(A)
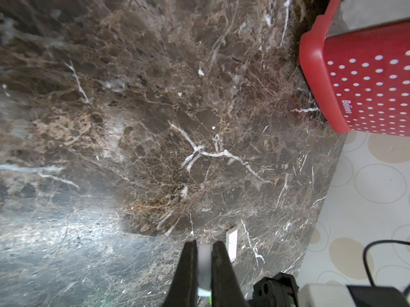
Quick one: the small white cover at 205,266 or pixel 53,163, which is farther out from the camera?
Pixel 53,163 is further.
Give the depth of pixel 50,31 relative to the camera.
Around 10.4 centimetres.
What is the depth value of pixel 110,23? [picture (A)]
Looks like 12.1 centimetres.
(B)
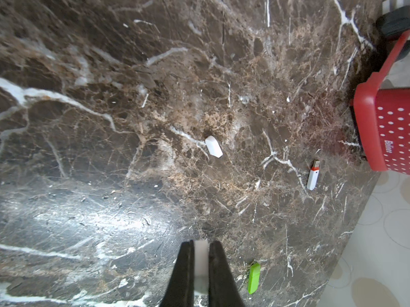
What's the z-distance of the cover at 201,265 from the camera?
The depth is 8.1 centimetres.
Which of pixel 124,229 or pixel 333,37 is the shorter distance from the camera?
Closer: pixel 124,229
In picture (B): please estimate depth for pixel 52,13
It's 11.0 centimetres away.
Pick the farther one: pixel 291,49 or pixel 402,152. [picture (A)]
My answer is pixel 402,152.
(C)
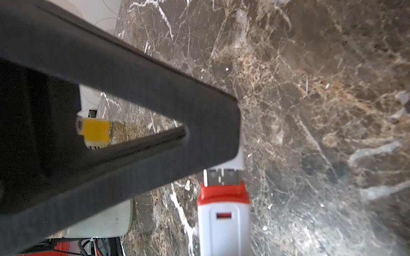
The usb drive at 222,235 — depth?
Looks like 8.8 centimetres.
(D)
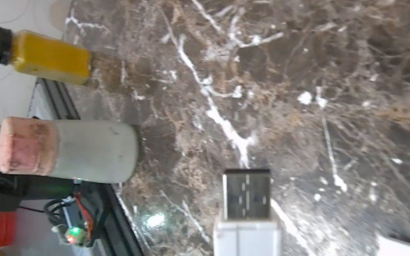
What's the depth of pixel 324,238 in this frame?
Depth: 17.3 centimetres.
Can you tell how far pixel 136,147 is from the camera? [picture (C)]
Approximately 9.1 centimetres.
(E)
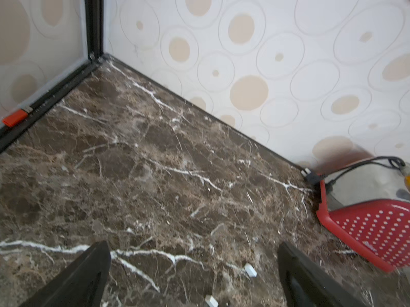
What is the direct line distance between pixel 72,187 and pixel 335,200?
~64.2 centimetres
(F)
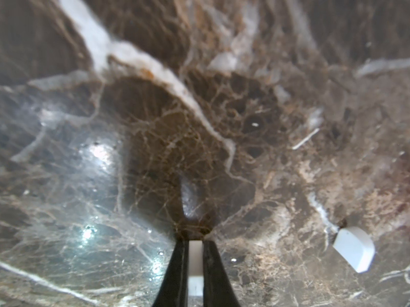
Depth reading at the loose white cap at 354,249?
It's 10.7 centimetres away.
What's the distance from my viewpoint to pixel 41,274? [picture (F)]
The camera is 8.5 centimetres from pixel 41,274.
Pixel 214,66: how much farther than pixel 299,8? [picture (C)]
It's 7.3 centimetres farther away.
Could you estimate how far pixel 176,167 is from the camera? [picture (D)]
29.4 centimetres from the camera.
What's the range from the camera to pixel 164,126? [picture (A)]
16.4 centimetres.
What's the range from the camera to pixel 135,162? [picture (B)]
Looks like 16.1 centimetres.
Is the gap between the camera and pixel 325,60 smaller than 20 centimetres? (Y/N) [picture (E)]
N
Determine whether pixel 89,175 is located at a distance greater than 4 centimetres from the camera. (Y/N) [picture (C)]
Y
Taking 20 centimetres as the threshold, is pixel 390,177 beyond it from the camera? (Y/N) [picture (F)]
N
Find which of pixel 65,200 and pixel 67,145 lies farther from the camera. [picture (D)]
Pixel 65,200 is more distant.
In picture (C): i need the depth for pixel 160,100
That's 6.8 centimetres.
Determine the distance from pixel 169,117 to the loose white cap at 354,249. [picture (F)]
roughly 12.8 centimetres
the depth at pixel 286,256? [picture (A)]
The camera is 45.1 centimetres from pixel 286,256.
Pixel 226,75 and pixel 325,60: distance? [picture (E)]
About 22.7 centimetres apart.
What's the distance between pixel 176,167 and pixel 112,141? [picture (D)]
Estimated: 8.4 centimetres.
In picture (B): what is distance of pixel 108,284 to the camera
About 17.9 centimetres from the camera.
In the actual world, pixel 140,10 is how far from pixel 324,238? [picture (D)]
The distance is about 31.4 centimetres.
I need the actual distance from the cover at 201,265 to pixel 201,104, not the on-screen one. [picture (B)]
Around 13.9 centimetres, point to point.
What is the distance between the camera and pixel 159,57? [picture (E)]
Pixel 159,57 sits about 47.3 centimetres away.
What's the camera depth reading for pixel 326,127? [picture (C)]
Maybe 13.4 centimetres.
